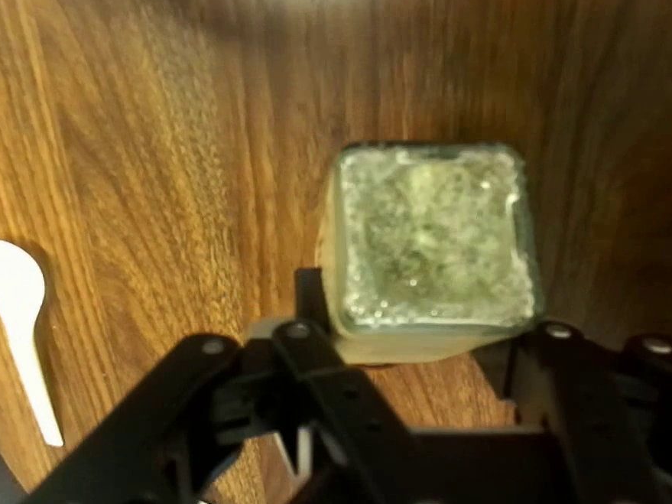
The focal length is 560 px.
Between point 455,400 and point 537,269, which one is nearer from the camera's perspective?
point 537,269

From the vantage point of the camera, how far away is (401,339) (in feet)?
0.392

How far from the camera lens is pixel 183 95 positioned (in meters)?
0.227

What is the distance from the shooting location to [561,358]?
0.117m

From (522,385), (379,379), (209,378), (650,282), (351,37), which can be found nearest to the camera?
(209,378)

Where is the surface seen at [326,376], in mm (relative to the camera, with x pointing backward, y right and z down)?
(-102, -2, 23)

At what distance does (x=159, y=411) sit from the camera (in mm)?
96

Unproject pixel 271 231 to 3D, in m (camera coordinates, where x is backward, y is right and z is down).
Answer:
(-0.251, -0.029, -0.009)

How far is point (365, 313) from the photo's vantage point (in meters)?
0.111

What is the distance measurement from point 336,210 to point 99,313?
212 millimetres

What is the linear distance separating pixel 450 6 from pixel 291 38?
0.192 ft

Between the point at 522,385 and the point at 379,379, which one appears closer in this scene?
the point at 522,385

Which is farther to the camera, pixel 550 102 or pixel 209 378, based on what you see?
pixel 550 102

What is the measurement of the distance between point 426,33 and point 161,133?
115 mm

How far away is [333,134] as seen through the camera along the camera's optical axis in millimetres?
227

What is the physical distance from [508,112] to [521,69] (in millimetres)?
16

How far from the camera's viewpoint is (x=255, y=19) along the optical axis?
0.689 feet

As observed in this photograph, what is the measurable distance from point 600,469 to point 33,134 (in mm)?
251

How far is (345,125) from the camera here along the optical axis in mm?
225

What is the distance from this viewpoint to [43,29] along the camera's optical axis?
22.1 centimetres

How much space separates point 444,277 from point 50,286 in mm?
238

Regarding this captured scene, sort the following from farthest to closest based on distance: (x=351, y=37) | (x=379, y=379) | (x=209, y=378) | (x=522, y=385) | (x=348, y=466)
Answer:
(x=379, y=379)
(x=351, y=37)
(x=522, y=385)
(x=209, y=378)
(x=348, y=466)

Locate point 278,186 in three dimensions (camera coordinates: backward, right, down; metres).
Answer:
(-0.240, -0.025, -0.028)
